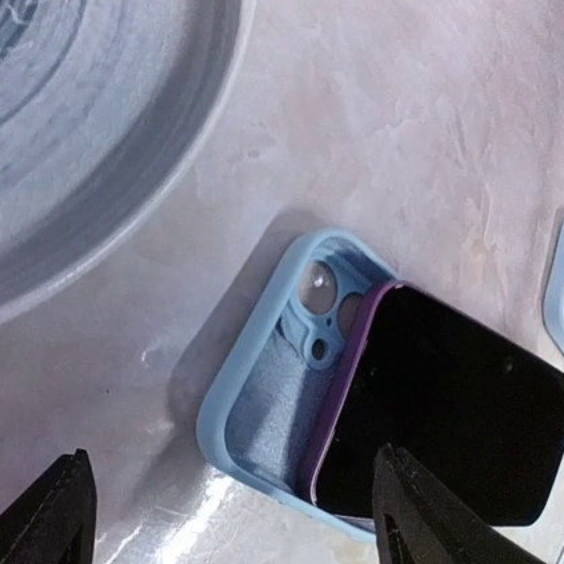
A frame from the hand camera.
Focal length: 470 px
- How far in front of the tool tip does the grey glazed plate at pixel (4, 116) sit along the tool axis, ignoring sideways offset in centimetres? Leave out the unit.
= 3.8
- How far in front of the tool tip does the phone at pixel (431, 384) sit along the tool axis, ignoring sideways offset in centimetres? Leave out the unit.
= 3.9
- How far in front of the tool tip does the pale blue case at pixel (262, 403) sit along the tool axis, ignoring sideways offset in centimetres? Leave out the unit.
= 2.7
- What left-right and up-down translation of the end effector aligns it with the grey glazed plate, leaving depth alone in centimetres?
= left by 5.2 and up by 7.1
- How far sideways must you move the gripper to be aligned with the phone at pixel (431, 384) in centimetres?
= right by 6.4
